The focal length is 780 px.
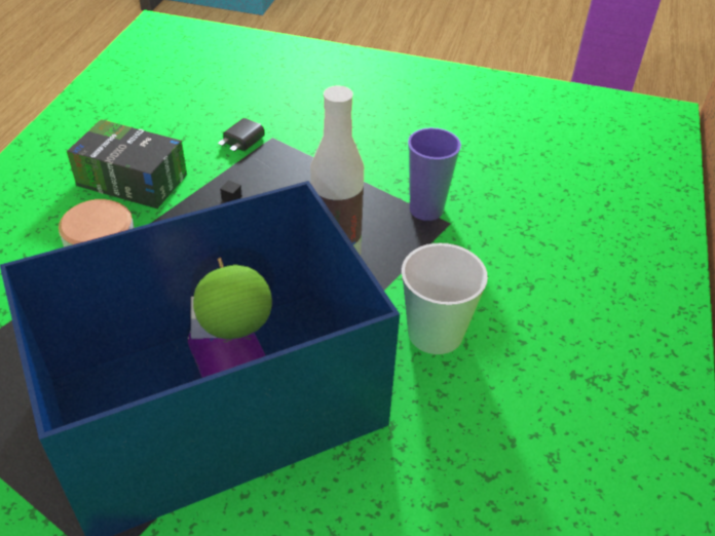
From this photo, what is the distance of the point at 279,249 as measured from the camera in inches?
33.02

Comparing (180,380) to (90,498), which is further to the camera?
(180,380)

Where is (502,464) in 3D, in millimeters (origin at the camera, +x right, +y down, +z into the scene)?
(143, 193, 763)

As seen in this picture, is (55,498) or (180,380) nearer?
(55,498)

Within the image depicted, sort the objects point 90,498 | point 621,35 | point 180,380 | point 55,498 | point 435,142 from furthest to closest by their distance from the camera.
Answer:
point 621,35 > point 435,142 > point 180,380 > point 55,498 > point 90,498

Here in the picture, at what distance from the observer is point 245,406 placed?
660 millimetres

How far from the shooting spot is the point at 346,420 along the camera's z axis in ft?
2.456

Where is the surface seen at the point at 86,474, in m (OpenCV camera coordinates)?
(-0.217, 0.166, 0.627)

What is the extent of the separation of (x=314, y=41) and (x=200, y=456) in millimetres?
859

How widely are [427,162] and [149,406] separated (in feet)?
1.567

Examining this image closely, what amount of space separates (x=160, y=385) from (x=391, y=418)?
0.797ft

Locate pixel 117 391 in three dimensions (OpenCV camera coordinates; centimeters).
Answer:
(-24.8, 12.8, 80.9)

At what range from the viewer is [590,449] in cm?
77.8

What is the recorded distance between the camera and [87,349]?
2.662ft

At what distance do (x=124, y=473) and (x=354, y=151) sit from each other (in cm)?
40.3

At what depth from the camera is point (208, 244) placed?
78.9cm

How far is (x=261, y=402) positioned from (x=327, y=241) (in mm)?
192

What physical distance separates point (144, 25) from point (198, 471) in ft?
3.037

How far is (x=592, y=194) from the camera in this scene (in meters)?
1.065

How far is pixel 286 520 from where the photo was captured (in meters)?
0.716

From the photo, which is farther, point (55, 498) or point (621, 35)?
point (621, 35)

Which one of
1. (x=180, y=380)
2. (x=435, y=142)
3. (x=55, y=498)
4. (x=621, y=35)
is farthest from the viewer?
(x=621, y=35)

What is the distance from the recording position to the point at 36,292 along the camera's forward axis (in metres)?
0.734
